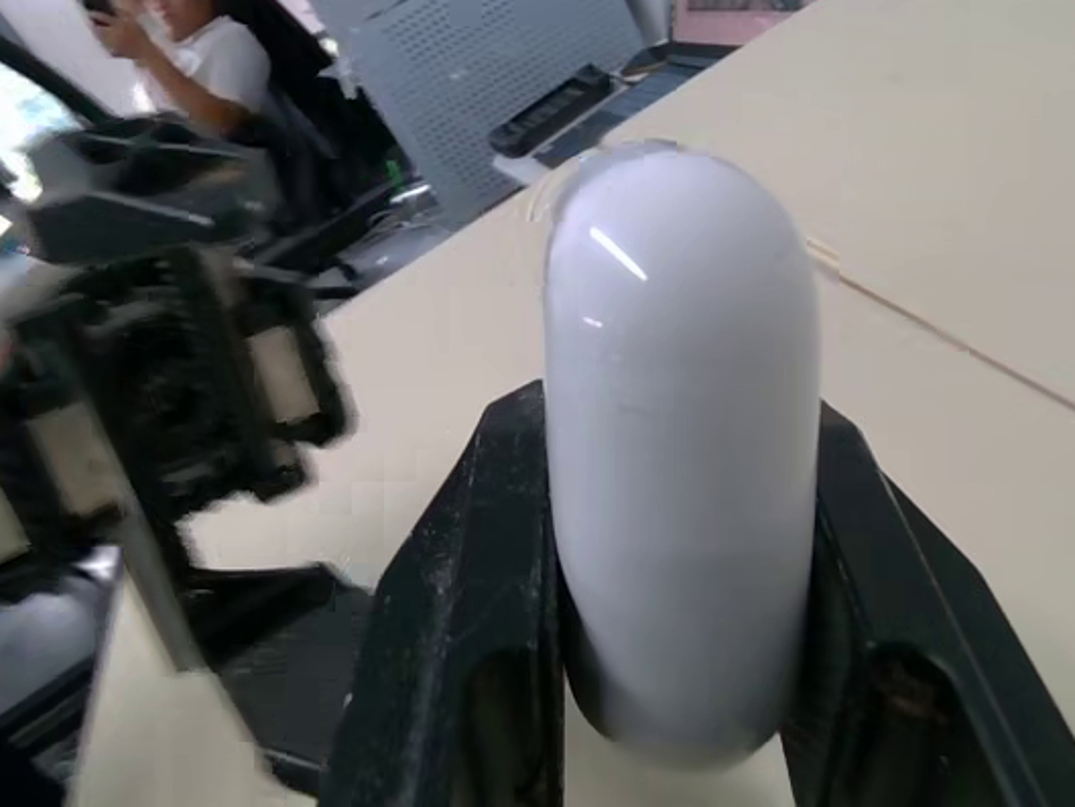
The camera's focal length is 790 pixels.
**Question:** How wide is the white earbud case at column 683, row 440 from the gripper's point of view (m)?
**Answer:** About 0.022 metres.

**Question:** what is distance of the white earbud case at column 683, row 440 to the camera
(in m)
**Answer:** About 0.058 metres.

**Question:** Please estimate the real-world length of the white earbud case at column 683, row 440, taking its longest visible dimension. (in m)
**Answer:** About 0.051 metres.

